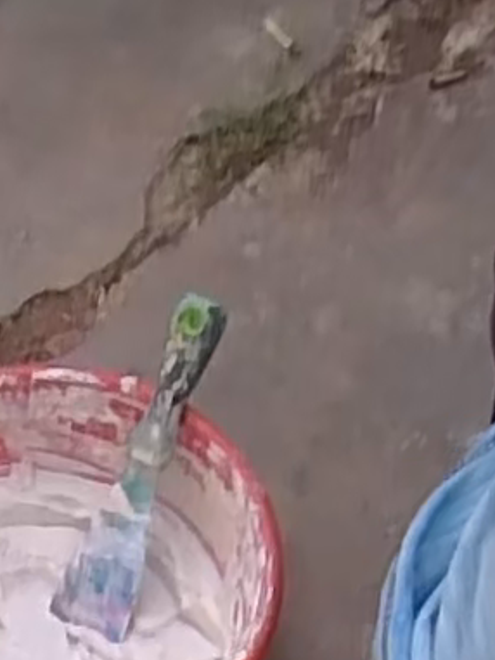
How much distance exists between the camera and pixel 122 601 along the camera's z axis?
2.211 ft

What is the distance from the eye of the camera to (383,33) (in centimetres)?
108.6

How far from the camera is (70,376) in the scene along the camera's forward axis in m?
0.698

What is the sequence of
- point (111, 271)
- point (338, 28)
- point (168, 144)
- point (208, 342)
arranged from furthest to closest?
point (338, 28), point (168, 144), point (111, 271), point (208, 342)

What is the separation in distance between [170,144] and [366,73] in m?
0.192

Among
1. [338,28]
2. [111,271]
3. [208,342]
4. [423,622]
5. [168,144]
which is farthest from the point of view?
[338,28]

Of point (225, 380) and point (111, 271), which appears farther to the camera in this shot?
point (111, 271)

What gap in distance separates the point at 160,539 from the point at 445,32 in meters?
0.593

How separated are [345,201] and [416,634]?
634 millimetres

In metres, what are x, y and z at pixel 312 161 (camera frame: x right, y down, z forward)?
(0.049, -0.128, 0.960)

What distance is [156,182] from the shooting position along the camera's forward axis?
932 mm

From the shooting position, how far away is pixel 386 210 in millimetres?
926

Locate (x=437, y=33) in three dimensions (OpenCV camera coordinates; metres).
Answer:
(0.163, -0.255, 1.104)

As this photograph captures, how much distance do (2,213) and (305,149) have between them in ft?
0.800

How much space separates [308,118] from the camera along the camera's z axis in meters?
0.990

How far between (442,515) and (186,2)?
2.438 feet

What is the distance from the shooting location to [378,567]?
0.706 metres

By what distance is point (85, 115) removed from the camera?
3.194 feet

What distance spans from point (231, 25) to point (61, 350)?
345 mm

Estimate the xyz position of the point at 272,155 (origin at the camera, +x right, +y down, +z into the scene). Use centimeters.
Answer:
(1.8, -13.5, 96.4)

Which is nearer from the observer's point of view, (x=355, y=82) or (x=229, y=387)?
(x=229, y=387)

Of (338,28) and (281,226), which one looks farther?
(338,28)

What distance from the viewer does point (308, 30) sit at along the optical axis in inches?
42.03
